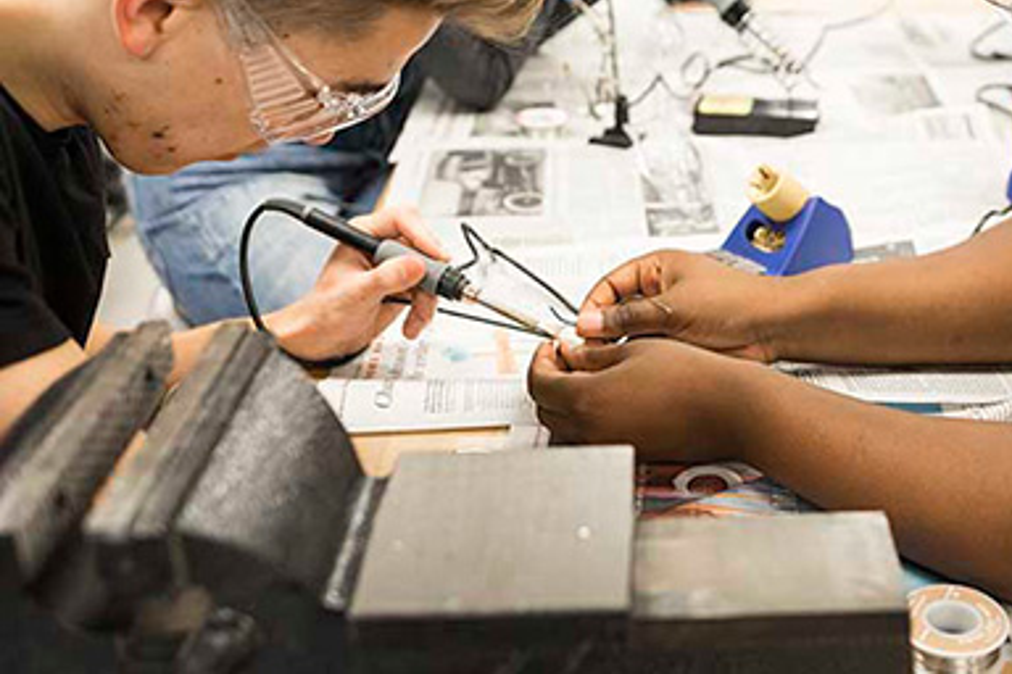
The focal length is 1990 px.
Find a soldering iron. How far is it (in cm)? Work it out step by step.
Position in the image: (380, 254)
Endpoints: (249, 222), (565, 325)
Size in pixels = √((565 − 249)² + (325 − 222)²) = 332 px
Actual size ≈ 18.7 cm
Distance = focal length × actual size ÷ size in pixels = 1990 × 18.7 ÷ 332 = 112.1 cm
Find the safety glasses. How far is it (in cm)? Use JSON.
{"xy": [272, 64], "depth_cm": 98.1}
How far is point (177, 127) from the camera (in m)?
1.00
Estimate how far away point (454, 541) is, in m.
0.77
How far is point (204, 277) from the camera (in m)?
1.43
